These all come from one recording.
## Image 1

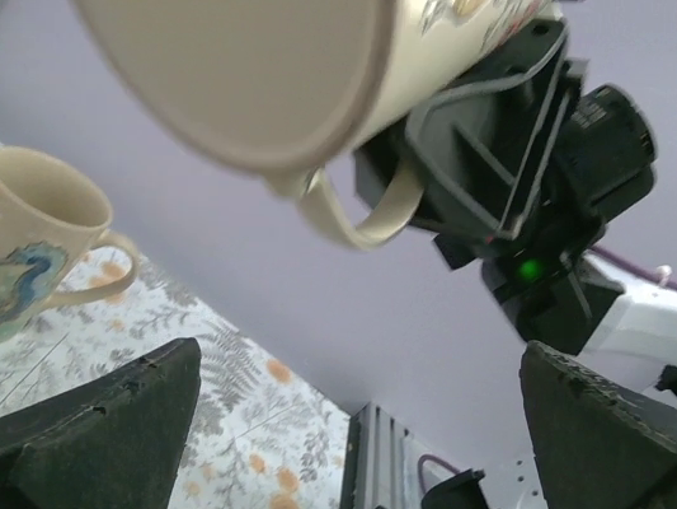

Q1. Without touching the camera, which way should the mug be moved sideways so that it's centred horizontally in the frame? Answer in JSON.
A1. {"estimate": "right"}

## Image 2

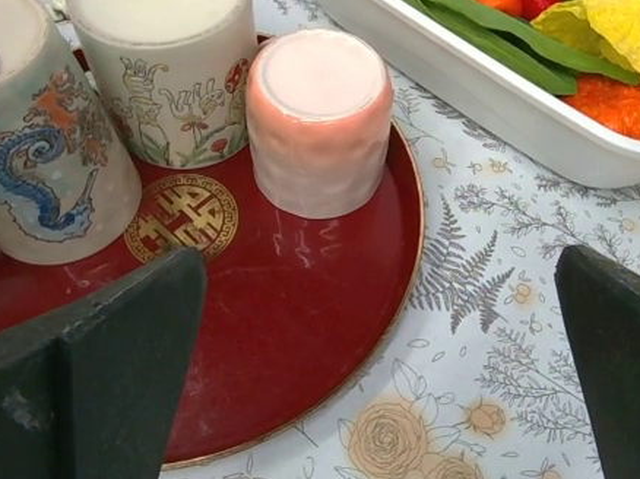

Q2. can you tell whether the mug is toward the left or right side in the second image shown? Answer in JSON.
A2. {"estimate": "left"}

